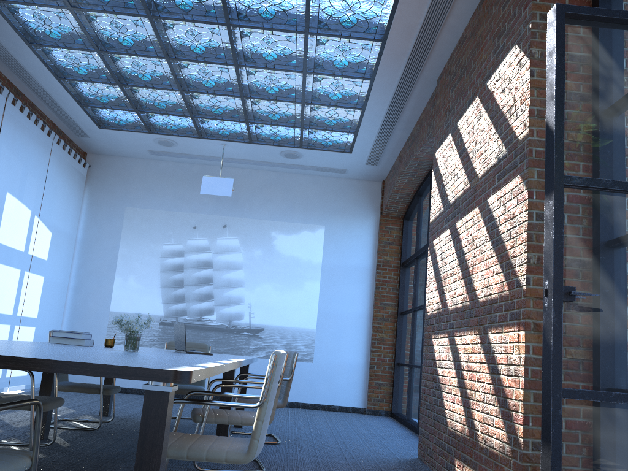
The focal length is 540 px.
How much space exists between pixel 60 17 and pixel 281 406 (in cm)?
450

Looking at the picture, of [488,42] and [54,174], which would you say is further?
[54,174]

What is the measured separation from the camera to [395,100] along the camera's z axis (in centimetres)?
721

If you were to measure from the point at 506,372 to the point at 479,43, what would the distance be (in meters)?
2.78

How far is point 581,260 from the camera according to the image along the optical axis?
2140 mm

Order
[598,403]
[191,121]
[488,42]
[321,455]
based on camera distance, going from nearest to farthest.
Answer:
[598,403] → [488,42] → [321,455] → [191,121]

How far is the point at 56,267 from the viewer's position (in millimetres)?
8532

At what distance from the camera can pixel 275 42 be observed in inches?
219

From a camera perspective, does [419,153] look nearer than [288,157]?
Yes

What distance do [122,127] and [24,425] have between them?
4.69m

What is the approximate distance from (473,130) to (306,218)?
5.22 metres

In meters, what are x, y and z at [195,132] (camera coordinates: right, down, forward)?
(-1.78, -1.87, 8.18)

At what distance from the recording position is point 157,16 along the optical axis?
5.31 metres

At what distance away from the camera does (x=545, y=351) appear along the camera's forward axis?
209 centimetres

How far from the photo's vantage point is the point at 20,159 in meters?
7.18

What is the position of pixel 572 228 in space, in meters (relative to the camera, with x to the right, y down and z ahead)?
(1.03, -0.11, 2.16)

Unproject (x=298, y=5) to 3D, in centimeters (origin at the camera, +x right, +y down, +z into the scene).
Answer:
(-14, -229, 495)

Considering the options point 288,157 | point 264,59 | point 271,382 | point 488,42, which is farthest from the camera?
point 288,157

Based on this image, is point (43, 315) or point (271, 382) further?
point (43, 315)

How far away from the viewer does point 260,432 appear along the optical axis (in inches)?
108

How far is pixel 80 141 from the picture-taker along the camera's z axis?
29.4 ft

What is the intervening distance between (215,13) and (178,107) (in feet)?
7.72

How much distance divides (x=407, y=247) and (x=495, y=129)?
17.6 ft
